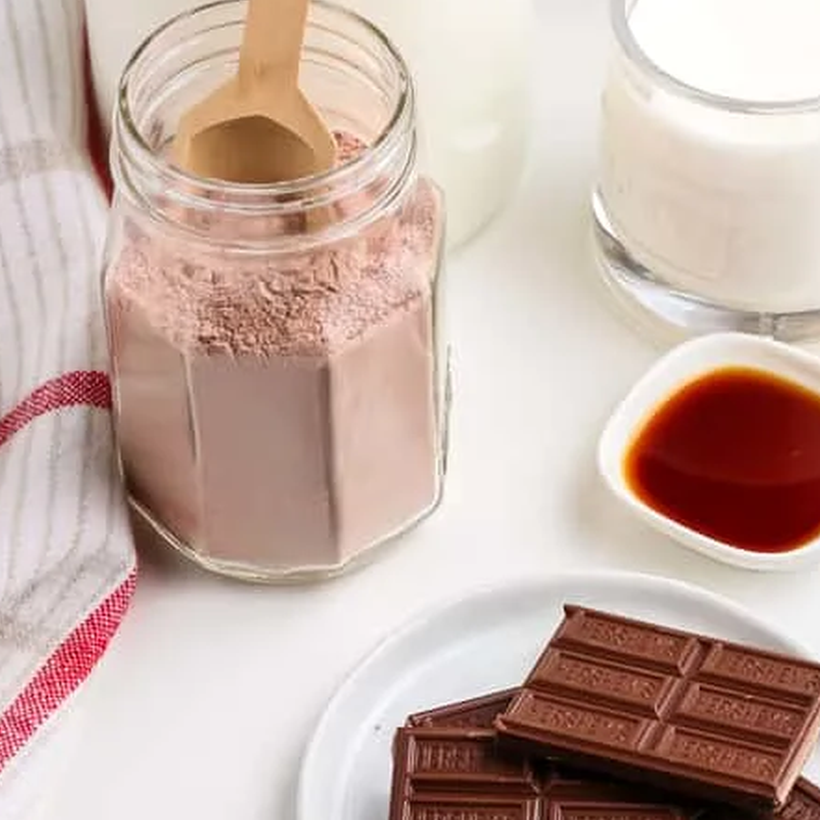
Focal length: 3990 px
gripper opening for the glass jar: 73 mm
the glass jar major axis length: 129 mm
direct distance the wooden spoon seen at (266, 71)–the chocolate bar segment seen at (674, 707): 163 mm
